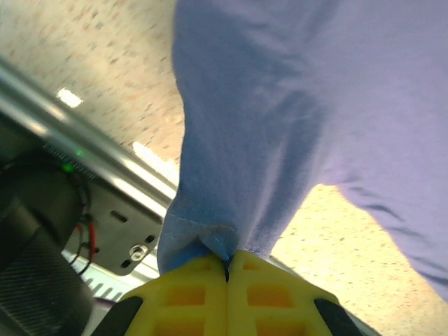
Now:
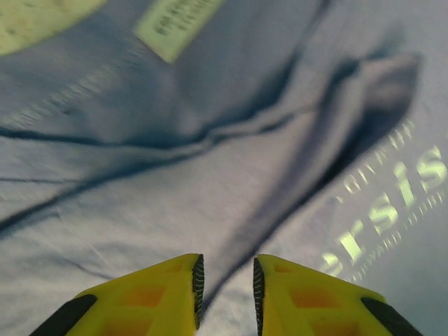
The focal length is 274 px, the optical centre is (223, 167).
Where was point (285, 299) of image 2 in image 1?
on the gripper
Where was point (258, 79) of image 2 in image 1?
out of view
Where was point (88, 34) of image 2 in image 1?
out of view
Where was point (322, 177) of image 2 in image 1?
out of view
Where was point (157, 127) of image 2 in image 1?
out of view
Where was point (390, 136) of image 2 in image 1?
out of view
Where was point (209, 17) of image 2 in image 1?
out of view
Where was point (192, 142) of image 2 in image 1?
out of view
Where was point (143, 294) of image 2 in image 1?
on the gripper
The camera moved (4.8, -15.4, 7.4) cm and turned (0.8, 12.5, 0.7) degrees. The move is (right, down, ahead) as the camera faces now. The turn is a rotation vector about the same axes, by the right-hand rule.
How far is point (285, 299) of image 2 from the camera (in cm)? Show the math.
Match in image 1: it moves with the camera, so can't triangulate
Depth ≈ 6.2 cm
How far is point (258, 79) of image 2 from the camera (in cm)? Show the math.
Match in image 1: out of view, so can't triangulate
Depth ≈ 12.5 cm
